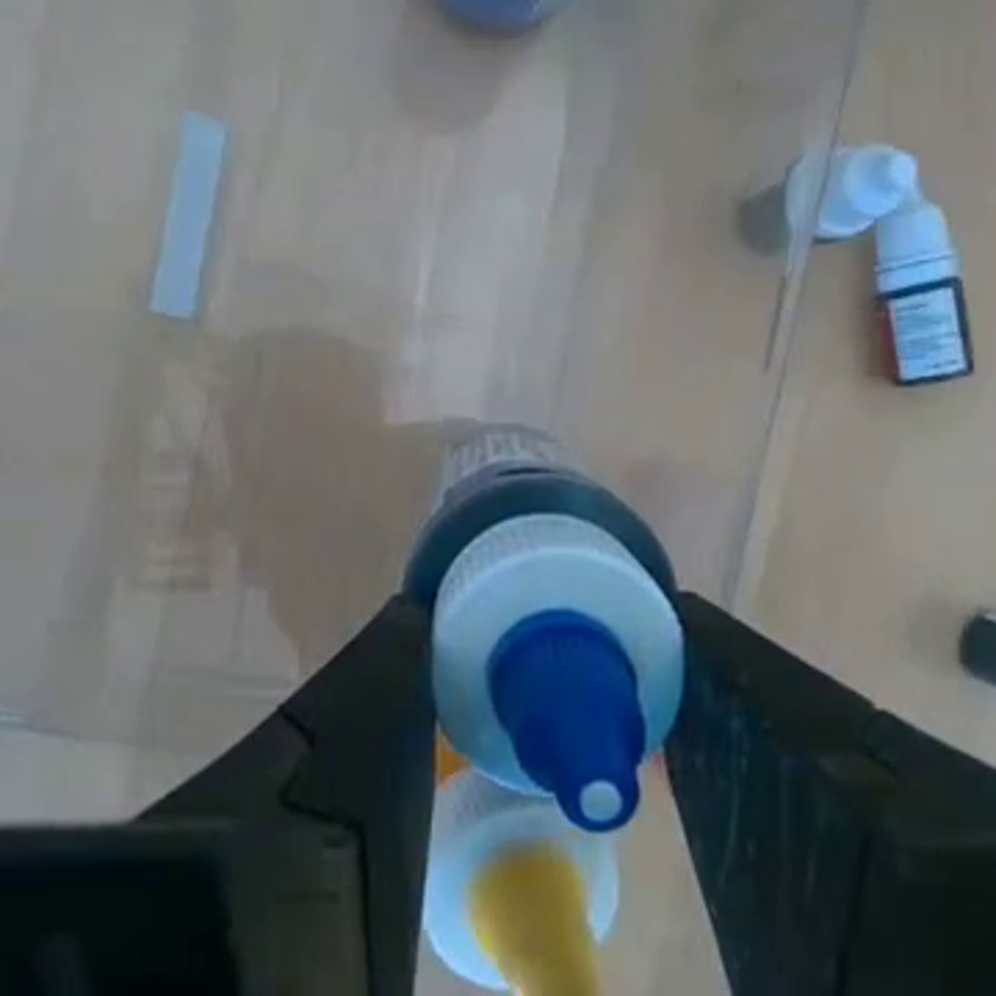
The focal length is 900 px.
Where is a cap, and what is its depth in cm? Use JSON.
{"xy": [560, 668], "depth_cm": 8.3}
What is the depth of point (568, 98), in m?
0.209
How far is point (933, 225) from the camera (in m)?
0.208
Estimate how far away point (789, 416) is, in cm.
22.4
